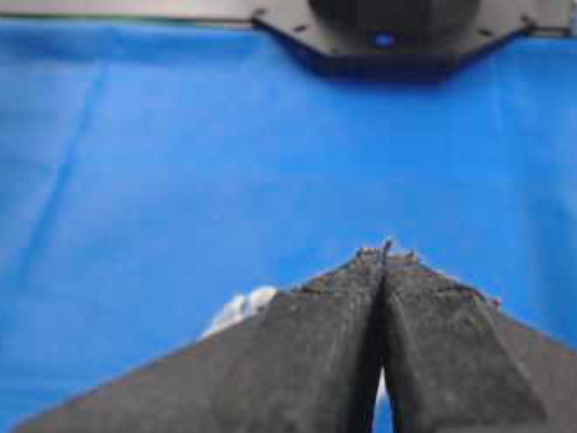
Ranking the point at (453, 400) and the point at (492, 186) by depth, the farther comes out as the point at (492, 186).
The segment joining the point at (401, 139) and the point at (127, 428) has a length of 0.613 meters.
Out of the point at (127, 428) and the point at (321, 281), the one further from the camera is the point at (321, 281).
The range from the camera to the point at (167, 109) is 0.735 meters.
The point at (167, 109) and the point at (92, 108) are 0.049 meters apart.
